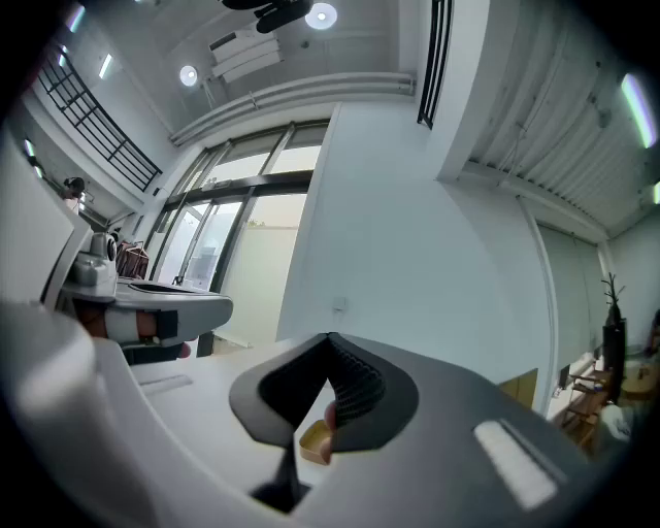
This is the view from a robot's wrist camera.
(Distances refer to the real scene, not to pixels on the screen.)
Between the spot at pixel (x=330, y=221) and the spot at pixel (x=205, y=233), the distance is 6 feet.
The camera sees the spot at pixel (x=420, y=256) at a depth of 3 feet.
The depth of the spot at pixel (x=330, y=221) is 4 feet.
